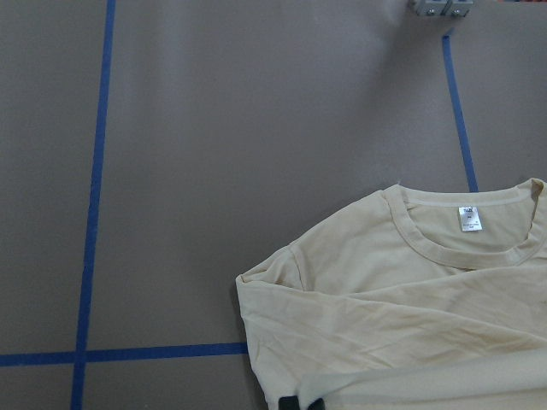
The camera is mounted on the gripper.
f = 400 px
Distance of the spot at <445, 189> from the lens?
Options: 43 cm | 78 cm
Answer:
43 cm
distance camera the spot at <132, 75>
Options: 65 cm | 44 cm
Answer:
44 cm
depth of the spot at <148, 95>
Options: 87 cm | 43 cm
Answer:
43 cm
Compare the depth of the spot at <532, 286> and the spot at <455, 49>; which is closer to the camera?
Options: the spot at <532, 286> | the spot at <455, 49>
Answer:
the spot at <532, 286>
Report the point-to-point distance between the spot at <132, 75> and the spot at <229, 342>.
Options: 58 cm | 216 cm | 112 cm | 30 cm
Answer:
30 cm
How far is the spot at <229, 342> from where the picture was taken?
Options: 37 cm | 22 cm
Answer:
37 cm
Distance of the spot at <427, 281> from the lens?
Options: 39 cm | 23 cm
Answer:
39 cm
